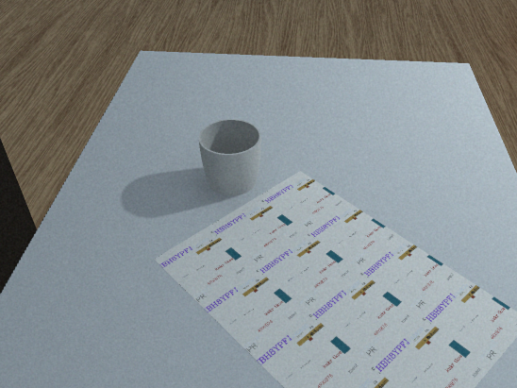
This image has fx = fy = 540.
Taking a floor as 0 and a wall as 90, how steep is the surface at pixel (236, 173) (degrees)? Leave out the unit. 86
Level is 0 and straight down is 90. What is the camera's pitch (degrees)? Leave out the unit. 41
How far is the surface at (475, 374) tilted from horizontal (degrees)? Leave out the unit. 0
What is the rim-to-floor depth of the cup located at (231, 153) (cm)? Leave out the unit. 5.5
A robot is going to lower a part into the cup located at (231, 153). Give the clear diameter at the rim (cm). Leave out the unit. 6.5
